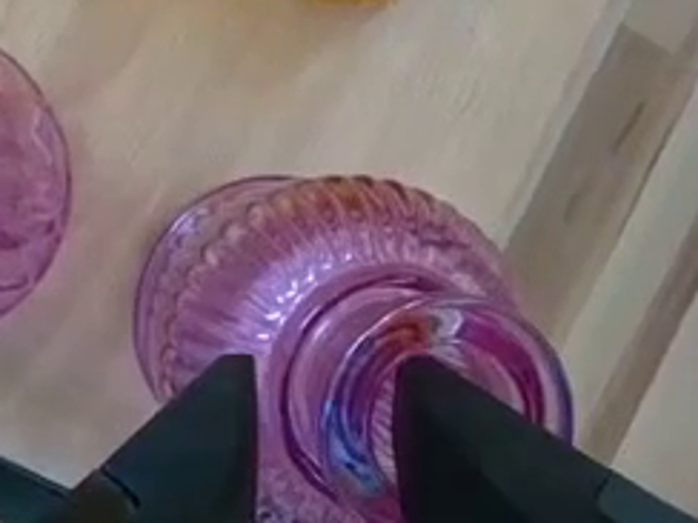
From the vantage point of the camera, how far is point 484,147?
241 mm

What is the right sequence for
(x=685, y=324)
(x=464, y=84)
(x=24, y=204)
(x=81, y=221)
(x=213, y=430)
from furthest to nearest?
(x=685, y=324), (x=464, y=84), (x=81, y=221), (x=24, y=204), (x=213, y=430)

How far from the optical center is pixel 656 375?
42.0 cm

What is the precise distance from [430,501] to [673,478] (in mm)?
365

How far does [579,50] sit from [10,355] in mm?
163

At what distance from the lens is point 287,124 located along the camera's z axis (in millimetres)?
227

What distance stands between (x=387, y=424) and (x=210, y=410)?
28mm

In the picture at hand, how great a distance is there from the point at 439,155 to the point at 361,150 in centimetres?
2.0

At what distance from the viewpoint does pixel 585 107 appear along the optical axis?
0.406m

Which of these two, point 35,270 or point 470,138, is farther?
point 470,138

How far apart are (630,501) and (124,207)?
0.167m

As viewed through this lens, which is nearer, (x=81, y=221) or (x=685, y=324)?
(x=81, y=221)

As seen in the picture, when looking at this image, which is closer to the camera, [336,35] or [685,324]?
[336,35]

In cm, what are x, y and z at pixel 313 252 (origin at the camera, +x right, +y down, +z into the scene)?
(-0.5, -0.1, 12.6)

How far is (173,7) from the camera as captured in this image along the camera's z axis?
21.9 centimetres

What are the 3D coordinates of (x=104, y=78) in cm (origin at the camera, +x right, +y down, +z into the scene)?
(-5.9, -4.4, 21.6)

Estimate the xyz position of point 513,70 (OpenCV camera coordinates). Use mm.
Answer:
(41, -49, 241)

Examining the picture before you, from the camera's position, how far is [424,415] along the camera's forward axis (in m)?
0.093

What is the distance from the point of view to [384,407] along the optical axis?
0.110 meters

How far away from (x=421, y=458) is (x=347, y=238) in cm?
4.2

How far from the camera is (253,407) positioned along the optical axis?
0.094 meters

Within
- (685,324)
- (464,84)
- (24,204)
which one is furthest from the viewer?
(685,324)

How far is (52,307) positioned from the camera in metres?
0.215
